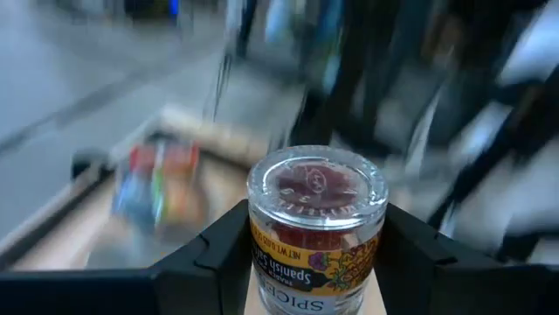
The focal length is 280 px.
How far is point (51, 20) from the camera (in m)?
3.157
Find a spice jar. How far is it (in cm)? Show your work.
Pixel: (316, 229)
Endpoints: (251, 230), (381, 230)
Size in the image = 381 − 251 = 130 px
Actual size ≈ 3.6 cm
Depth = focal length × actual size / size in the image = 280 × 3.6 / 130 = 7.8 cm
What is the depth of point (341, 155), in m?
0.100
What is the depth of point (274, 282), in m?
0.083
